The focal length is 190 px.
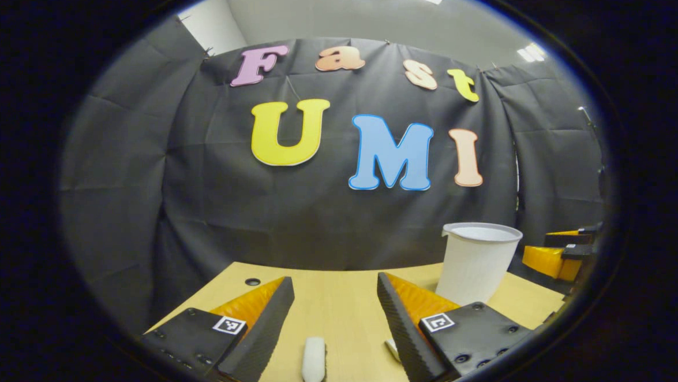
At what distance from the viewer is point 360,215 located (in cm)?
61.0

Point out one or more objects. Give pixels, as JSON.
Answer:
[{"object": "broom handle", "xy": [313, 358]}]

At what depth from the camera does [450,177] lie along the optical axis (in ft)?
2.048

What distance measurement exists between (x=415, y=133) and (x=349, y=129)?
244 millimetres

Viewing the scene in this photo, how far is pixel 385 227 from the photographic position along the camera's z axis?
61.6 centimetres

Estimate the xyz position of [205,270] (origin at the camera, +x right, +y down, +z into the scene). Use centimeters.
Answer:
(-56.2, 38.1, 55.7)

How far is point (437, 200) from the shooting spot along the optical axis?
623mm

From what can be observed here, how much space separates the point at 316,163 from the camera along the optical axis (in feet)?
1.961

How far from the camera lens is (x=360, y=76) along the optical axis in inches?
23.56

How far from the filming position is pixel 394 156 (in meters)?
0.599

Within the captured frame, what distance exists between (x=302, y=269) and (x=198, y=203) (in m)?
0.483

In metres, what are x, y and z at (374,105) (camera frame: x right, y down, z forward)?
(0.132, -0.353, 0.599)

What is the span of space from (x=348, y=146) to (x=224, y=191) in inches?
18.44

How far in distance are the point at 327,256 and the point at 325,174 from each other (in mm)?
321

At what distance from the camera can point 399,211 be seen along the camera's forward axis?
0.618 metres
